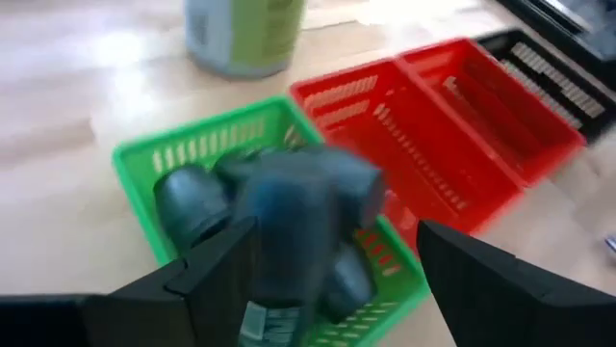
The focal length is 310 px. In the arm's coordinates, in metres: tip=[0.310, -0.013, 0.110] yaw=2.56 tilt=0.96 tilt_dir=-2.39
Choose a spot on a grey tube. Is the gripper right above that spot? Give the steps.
Grey tube: at (288, 217)
Where the gripper would land: (315, 253)
Error right in the image ≈ -0.014 m
Error up in the image ≈ 0.011 m
Image right, in the arm's axes = (cos(yaw), sin(yaw)) = (cos(2.56), sin(2.56)) = (-0.836, 0.549)
Image up, in the arm's axes = (-sin(yaw), cos(yaw)) = (-0.549, -0.836)
Move = error right × image right + error up × image up = -0.014 × (-0.836, 0.549) + 0.011 × (-0.549, -0.836) = (0.006, -0.017) m
Target = tip + move = (0.310, -0.013) + (0.006, -0.017) = (0.316, -0.030) m
Length of the move = √(0.006² + (-0.017)²) = 0.018 m
Lined up (within 0.02 m)? 0.018 < 0.02, so yes
